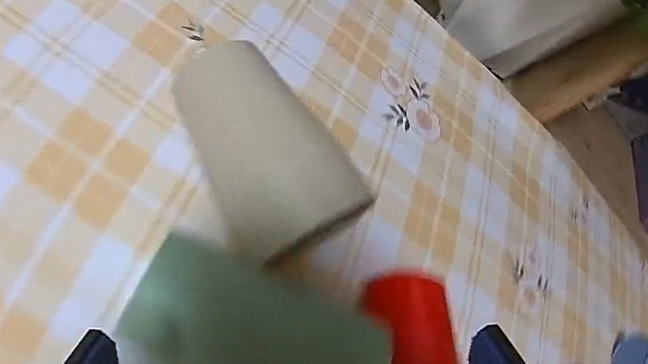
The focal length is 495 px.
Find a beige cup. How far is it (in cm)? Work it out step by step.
Position in the image: (271, 153)
Edges: (207, 181), (307, 106)
Span in pixels = √((307 − 207)² + (181 − 106)²) = 125 px
Actual span ≈ 5.9 cm
Distance from the camera = focal length × actual span ÷ span in pixels = 495 × 5.9 ÷ 125 = 23.4 cm
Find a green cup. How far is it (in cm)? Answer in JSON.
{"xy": [255, 353], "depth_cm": 18.3}
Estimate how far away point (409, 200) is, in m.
0.343
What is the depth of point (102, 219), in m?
0.229
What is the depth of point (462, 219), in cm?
36.7
